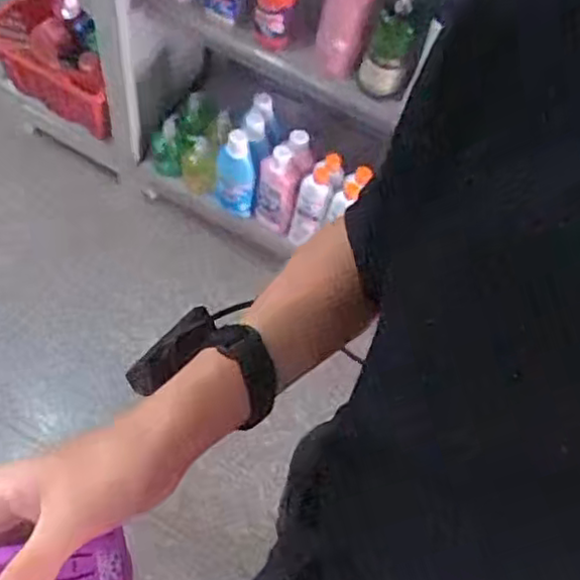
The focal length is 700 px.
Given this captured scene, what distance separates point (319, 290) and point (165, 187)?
1473 millimetres

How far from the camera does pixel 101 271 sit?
1772 mm

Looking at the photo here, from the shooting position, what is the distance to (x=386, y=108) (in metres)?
1.553

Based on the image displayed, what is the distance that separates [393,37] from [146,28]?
59.8cm

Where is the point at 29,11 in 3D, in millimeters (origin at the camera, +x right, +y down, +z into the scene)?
(-640, -682, 1727)

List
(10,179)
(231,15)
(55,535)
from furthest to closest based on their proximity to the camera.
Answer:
(10,179), (231,15), (55,535)

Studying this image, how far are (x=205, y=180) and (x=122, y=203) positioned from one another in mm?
313

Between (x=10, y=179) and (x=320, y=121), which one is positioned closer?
(x=320, y=121)

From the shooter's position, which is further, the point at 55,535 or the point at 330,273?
the point at 330,273

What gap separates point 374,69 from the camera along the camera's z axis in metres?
1.330

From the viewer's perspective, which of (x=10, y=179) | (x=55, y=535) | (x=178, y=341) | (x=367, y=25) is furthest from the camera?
(x=10, y=179)

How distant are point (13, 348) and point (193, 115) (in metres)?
0.712

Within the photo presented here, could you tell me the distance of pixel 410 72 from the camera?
1.361 meters

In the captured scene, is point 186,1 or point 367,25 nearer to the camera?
point 367,25

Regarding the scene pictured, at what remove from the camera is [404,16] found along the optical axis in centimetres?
125.6

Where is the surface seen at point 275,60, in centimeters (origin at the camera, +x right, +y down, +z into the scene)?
(-3.0, -45.7, 143.1)

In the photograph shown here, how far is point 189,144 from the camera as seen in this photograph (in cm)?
170.1

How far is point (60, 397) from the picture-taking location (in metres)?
1.639

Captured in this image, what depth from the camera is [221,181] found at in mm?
1603

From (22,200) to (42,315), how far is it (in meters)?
0.379

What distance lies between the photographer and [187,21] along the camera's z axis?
1458 millimetres

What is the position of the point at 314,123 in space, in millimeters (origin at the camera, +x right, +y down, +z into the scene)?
(54, -384, 1660)

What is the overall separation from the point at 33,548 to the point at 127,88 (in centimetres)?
159.6
